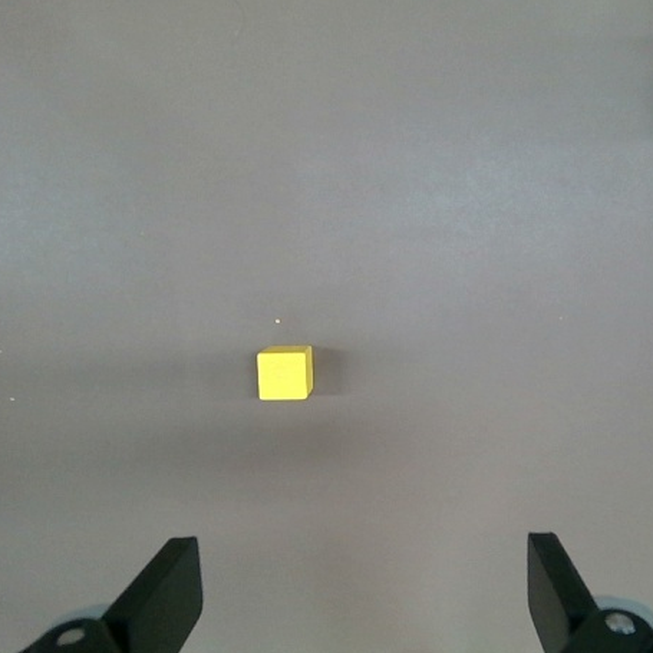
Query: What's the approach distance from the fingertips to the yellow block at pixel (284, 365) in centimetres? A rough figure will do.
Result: 40 cm
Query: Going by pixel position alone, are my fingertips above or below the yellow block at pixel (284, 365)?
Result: below
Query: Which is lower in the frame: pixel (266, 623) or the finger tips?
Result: pixel (266, 623)
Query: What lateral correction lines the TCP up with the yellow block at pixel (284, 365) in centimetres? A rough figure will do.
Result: 10 cm to the left
